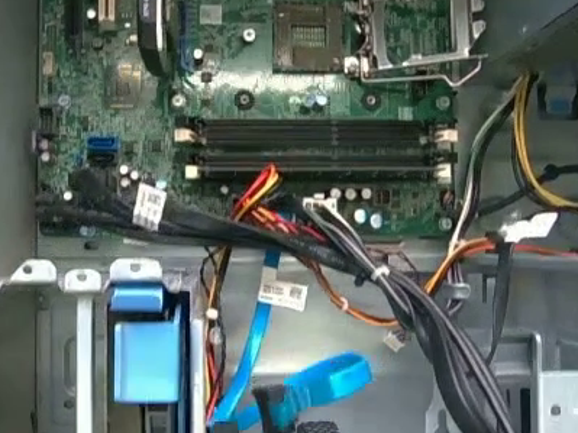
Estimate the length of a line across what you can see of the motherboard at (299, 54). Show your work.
Physical span ≈ 23.5 cm
Opposite edges: (41, 50), (452, 57)
Span in pixels = √((452 - 41)² + (57 - 50)²) = 411 px
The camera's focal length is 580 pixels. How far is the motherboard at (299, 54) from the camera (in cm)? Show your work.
Depth = focal length × physical span / span in pixels = 580 × 23.5 / 411 = 33.2 cm
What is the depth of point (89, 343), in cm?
19.5
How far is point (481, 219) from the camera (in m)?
0.346
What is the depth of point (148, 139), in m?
0.334
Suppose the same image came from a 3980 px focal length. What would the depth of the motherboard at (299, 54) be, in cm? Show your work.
Depth = focal length × physical span / span in pixels = 3980 × 23.5 / 411 = 227.6 cm
